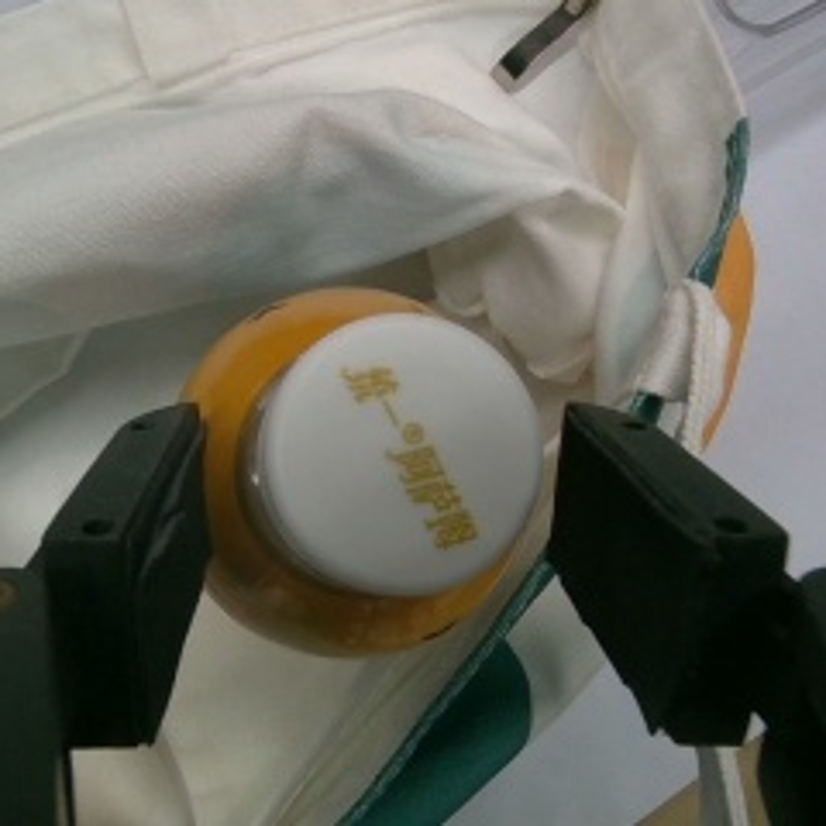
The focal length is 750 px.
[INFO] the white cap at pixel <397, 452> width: 27 mm
